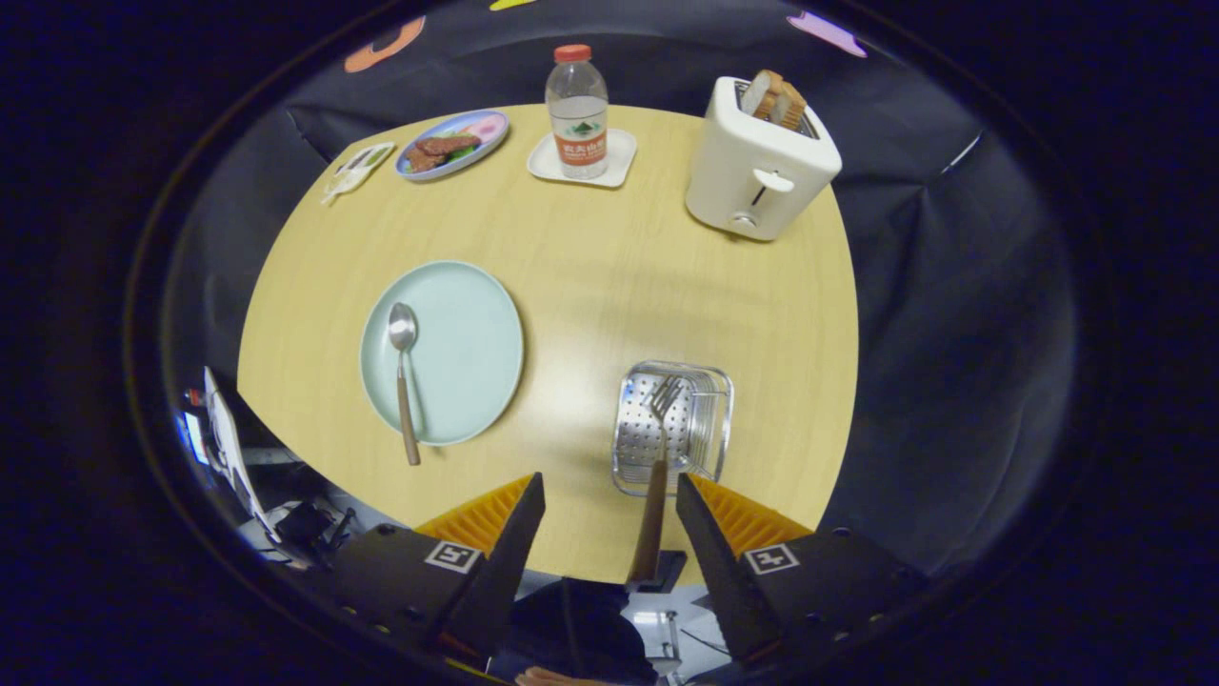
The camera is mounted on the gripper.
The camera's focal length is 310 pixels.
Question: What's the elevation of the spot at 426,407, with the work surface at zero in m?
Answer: 0.00 metres

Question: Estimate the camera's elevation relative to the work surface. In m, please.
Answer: 0.29 metres

